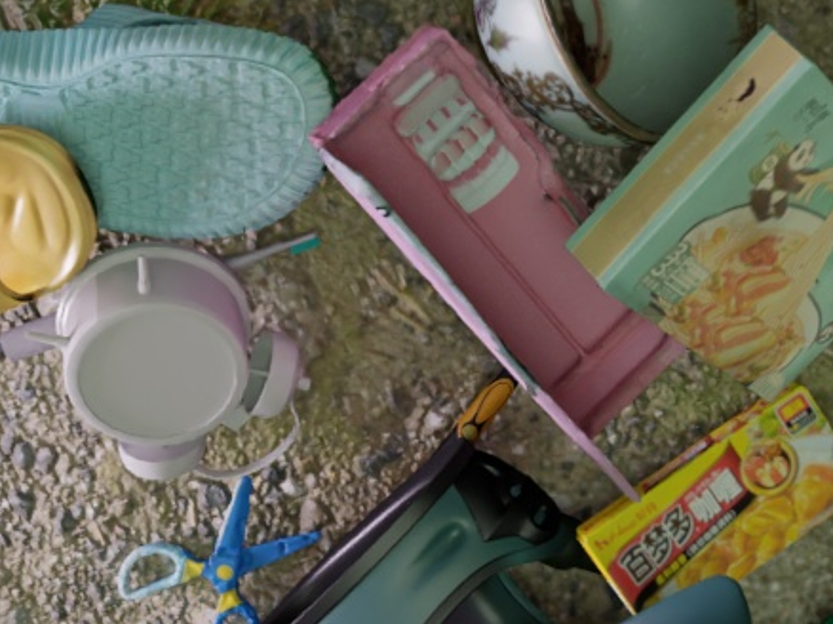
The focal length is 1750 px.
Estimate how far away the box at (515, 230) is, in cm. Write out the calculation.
Edges: (317, 127), (636, 495)
True span ≈ 24.5 cm
Span in the image = √((636 − 317)² + (495 − 127)²) = 487 px
Distance = focal length × true span / span in the image = 1750 × 24.5 / 487 = 88.0 cm
